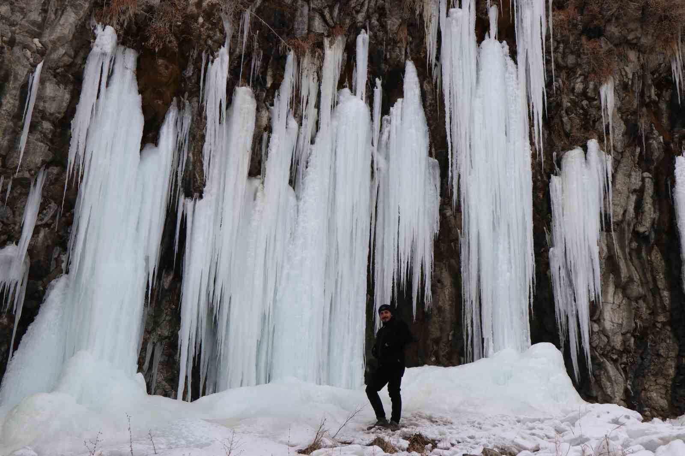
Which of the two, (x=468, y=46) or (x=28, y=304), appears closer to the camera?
(x=28, y=304)

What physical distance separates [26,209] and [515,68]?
853 centimetres

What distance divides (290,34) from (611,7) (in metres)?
6.23

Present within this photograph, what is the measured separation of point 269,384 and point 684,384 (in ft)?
27.6

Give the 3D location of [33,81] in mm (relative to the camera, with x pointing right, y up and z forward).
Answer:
(-4428, 2093, 8562)

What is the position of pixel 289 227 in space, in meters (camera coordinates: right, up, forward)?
(-0.91, 0.01, 10.18)

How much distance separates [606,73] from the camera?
11539 millimetres

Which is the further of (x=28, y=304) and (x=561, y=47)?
(x=561, y=47)

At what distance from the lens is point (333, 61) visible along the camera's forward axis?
35.9ft

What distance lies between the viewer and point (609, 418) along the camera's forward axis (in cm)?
596

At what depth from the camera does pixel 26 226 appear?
8.72 meters

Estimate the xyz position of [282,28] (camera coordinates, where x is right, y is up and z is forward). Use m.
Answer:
(-1.09, 3.61, 10.84)

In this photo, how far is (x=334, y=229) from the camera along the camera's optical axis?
404 inches

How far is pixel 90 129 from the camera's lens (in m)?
9.06

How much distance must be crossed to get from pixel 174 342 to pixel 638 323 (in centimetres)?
881

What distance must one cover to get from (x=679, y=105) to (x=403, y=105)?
569 cm

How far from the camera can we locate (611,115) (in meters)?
11.4

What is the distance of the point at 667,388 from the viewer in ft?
37.7

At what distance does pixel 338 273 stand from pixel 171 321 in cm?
329

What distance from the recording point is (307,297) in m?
9.75

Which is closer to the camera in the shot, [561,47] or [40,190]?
[40,190]
